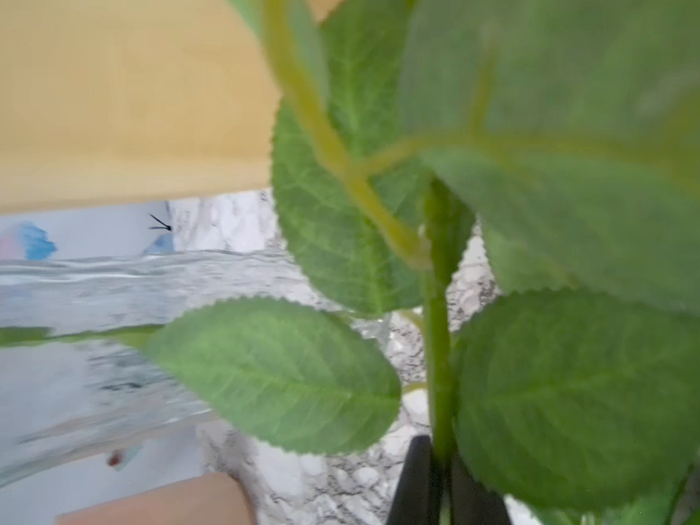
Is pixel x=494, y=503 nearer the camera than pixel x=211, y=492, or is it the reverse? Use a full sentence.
Of pixel x=494, y=503 and pixel x=211, y=492, the one in front from the camera's view is pixel x=494, y=503.

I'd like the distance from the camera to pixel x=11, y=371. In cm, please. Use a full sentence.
Pixel x=11, y=371 has a depth from the camera of 15.4 cm.

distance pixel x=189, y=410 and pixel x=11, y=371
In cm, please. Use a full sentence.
Between pixel x=189, y=410 and pixel x=11, y=371, the distance is 6.2 cm.

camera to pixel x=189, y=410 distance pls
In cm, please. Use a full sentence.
In this image, the depth of pixel x=189, y=410 is roughly 19.5 cm.

